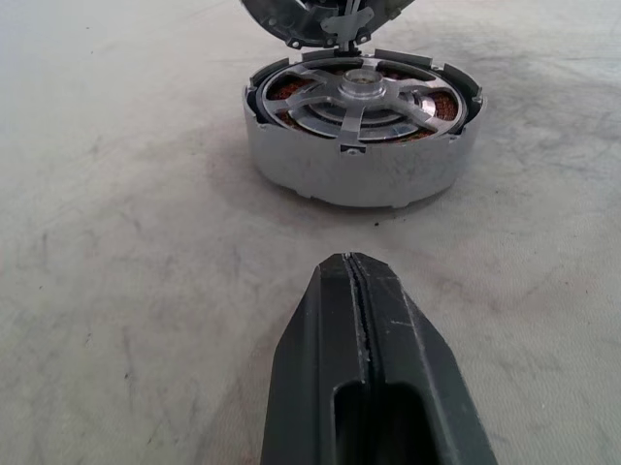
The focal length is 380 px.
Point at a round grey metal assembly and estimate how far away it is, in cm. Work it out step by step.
Location: (375, 130)
Edges: (247, 128), (477, 128)
Apparent size = 477 − 247 = 230 px
Actual size ≈ 8.4 cm
Depth = focal length × actual size ÷ apparent size = 380 × 8.4 ÷ 230 = 13.9 cm
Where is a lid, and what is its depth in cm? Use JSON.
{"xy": [311, 23], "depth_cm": 14.4}
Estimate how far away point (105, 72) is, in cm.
23.6
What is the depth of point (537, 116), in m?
0.18
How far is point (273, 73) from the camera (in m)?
0.15
